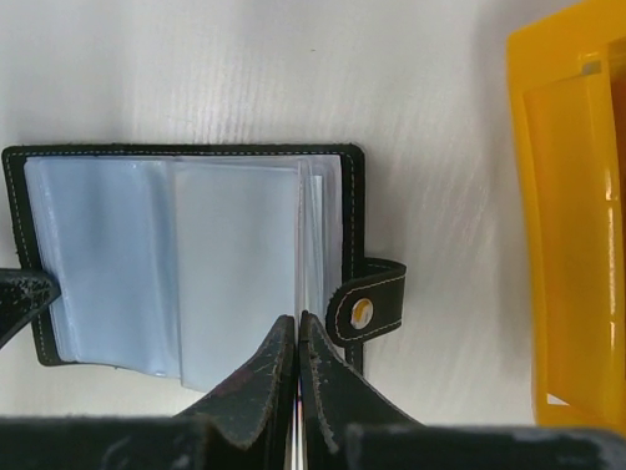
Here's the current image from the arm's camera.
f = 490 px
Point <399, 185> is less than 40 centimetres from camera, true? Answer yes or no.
Yes.

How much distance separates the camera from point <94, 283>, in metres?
Roughly 0.213 metres.

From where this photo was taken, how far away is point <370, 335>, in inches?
Roughly 6.5 inches.

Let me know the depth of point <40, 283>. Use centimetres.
Roughly 21.5 centimetres.

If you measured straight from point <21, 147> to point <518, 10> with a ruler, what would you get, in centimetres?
Roughly 20.5 centimetres.

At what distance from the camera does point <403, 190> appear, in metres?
Roughly 0.174 metres.

